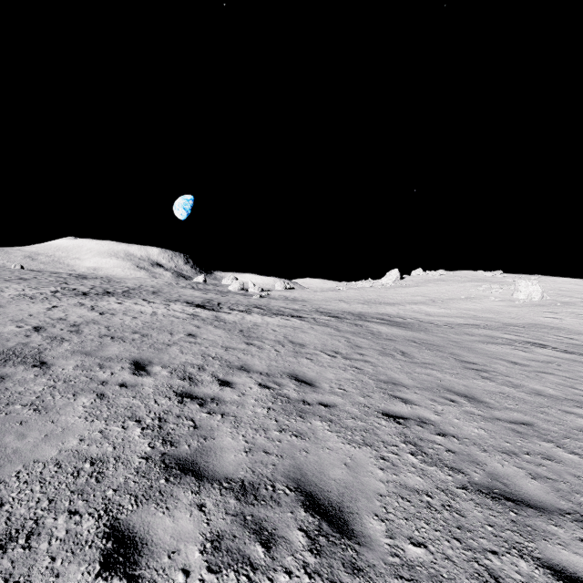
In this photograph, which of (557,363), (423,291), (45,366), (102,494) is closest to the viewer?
(102,494)

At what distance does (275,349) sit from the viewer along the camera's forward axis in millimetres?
10273

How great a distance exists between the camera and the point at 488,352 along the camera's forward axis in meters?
13.1

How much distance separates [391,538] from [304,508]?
2.95 ft

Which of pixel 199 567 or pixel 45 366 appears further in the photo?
pixel 45 366

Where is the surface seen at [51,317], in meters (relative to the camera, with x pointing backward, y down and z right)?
(-11.88, 1.06, -9.78)

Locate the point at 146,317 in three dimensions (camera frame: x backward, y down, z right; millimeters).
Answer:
(-14102, 1256, -7029)

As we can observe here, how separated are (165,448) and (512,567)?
4.03 m

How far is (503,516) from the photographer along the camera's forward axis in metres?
3.38

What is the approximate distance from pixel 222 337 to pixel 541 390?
10314 mm

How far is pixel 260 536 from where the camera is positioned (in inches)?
110

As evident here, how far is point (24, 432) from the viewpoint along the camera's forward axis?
3988 mm

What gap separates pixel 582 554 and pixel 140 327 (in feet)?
41.1

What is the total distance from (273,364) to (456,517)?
568cm

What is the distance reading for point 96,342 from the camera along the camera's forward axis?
8875 mm

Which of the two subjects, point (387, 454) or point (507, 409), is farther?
point (507, 409)

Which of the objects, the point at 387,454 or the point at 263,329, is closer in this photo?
the point at 387,454

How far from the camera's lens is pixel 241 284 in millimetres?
55812

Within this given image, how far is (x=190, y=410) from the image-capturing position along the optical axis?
5.16 meters

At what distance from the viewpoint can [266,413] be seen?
536 cm

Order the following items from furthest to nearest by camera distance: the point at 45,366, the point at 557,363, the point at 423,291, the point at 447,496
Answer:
the point at 423,291
the point at 557,363
the point at 45,366
the point at 447,496

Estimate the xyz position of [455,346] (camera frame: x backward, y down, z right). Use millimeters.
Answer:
(-13781, 2606, 7730)

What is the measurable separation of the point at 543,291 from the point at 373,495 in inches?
1622
